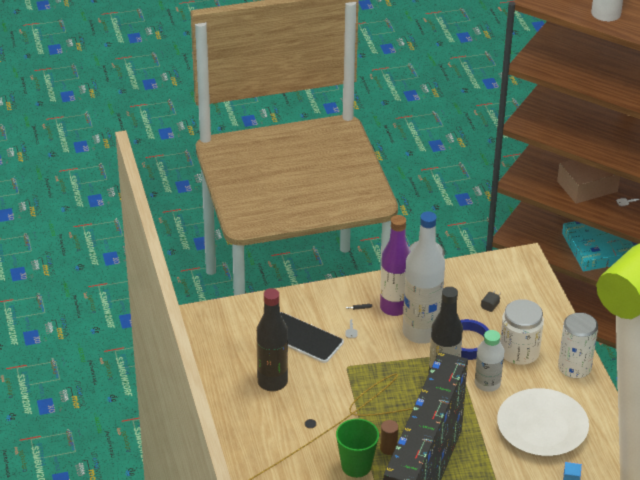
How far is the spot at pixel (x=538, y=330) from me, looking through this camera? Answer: around 3.52 m
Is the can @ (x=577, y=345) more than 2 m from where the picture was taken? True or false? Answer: true
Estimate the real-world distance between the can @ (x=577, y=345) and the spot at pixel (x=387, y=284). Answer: around 0.40 m
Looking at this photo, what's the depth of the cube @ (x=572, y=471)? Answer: around 3.32 m
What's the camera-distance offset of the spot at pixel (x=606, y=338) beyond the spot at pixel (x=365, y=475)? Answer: around 1.41 m
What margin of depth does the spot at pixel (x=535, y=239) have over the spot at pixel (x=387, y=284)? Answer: around 1.15 m
